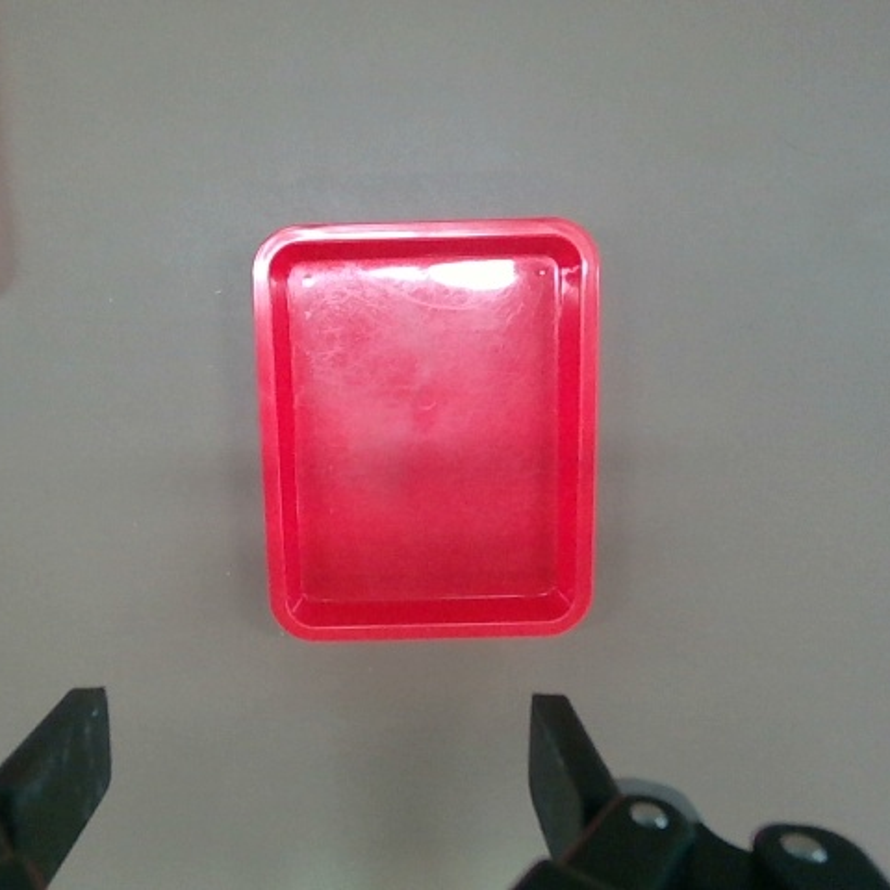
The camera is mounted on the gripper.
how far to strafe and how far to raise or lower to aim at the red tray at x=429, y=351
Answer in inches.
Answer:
right by 2.4, up by 3.5
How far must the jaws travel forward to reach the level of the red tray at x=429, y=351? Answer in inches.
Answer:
17.0
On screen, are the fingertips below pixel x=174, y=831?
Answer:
no
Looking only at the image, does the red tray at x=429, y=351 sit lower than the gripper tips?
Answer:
no
